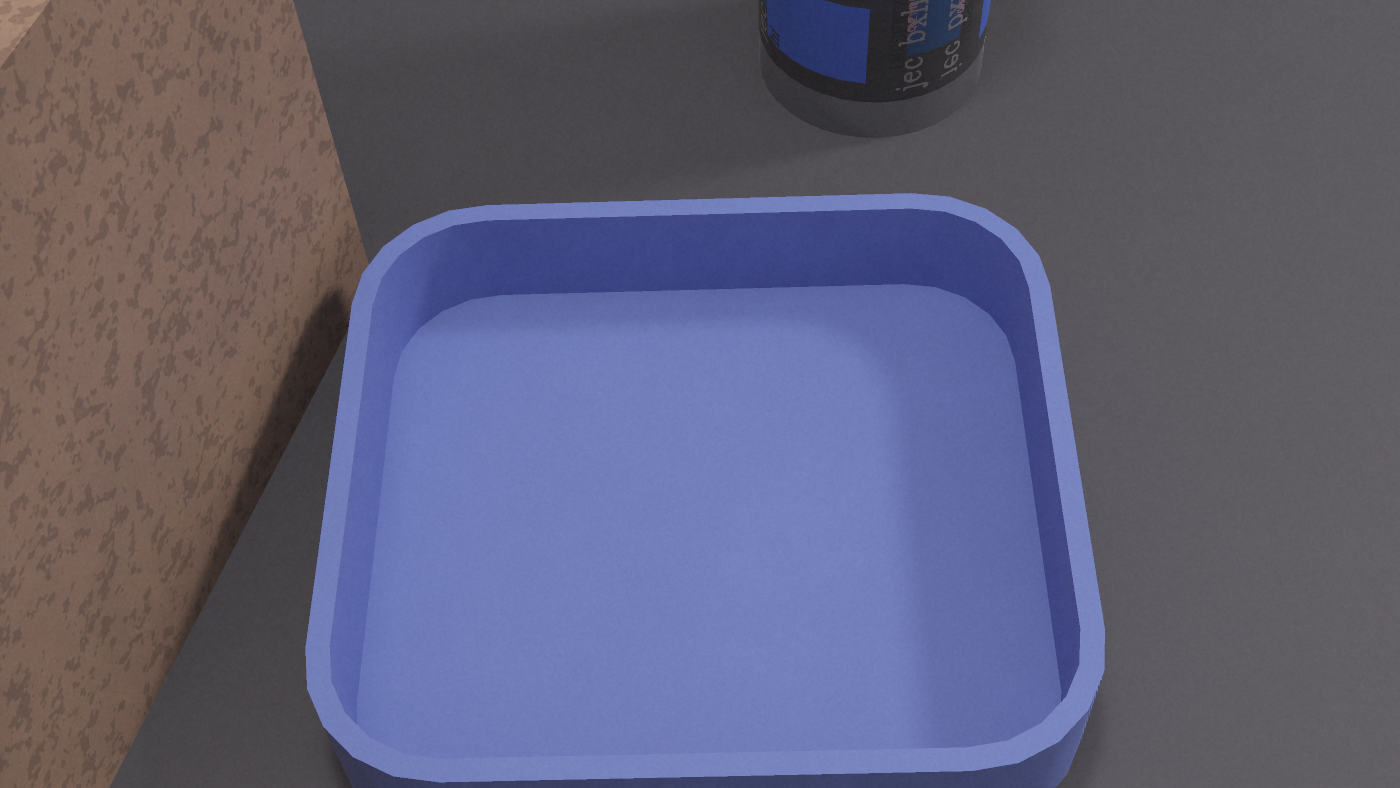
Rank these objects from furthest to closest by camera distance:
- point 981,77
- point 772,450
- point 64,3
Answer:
point 981,77 → point 772,450 → point 64,3

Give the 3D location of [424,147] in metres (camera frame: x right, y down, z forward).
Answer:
(-0.084, -0.075, 0.538)

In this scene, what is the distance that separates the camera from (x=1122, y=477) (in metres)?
0.461

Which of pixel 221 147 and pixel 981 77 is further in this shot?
pixel 981 77

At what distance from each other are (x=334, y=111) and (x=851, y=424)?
197mm

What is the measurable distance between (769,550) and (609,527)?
1.63 inches

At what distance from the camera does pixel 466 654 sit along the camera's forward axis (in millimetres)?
434

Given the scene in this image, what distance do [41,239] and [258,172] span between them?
8.7 centimetres

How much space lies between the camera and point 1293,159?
1.717 feet

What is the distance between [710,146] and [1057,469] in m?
0.167

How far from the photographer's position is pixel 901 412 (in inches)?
18.56

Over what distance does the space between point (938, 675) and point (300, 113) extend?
0.209 metres

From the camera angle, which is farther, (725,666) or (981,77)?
(981,77)

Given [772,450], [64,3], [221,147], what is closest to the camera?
[64,3]

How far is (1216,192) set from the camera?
517 mm

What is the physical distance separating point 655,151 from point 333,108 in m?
0.102

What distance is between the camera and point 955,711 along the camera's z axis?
1.380ft

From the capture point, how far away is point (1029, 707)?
0.421 metres

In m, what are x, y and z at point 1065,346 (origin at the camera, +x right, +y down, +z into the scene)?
(0.100, -0.013, 0.486)

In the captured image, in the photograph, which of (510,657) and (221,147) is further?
(510,657)

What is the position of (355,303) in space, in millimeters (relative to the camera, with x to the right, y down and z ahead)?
(-89, -23, 458)

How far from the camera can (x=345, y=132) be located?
21.36 inches

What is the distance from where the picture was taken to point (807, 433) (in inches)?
18.44
